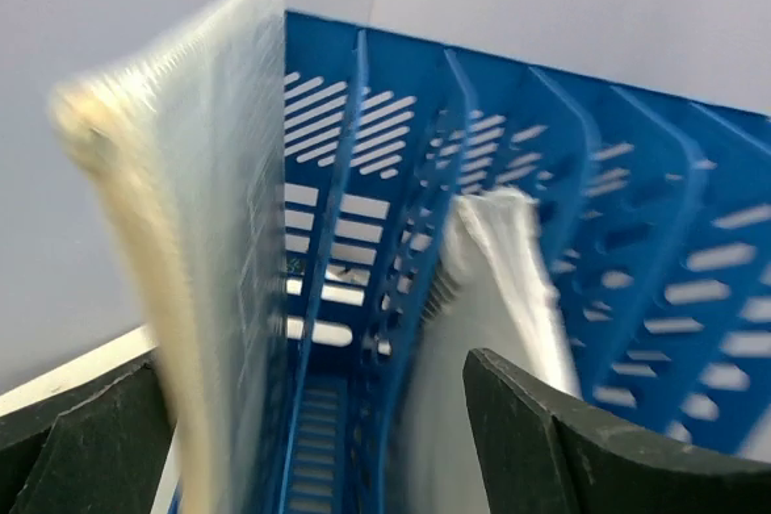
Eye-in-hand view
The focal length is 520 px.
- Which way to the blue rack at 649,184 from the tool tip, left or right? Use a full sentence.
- Measured against the claw, the blue rack at 649,184 lies right.
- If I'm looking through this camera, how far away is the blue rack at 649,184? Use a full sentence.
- The distance from the camera to the blue rack at 649,184 is 26.8 cm.
